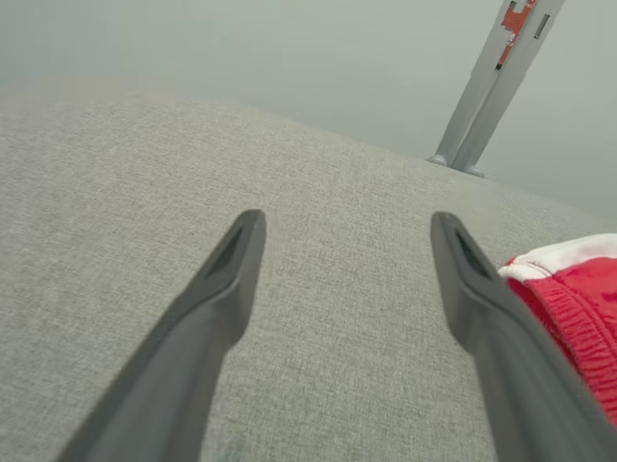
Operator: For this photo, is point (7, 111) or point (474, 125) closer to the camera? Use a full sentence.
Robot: The nearer to the camera, of point (7, 111) and point (474, 125), is point (7, 111).
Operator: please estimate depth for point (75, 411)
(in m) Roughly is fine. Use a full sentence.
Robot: Point (75, 411) has a depth from the camera of 0.17 m.
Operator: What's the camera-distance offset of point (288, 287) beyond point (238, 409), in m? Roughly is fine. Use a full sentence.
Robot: Measured from the camera, point (288, 287) sits behind point (238, 409) by 0.05 m.
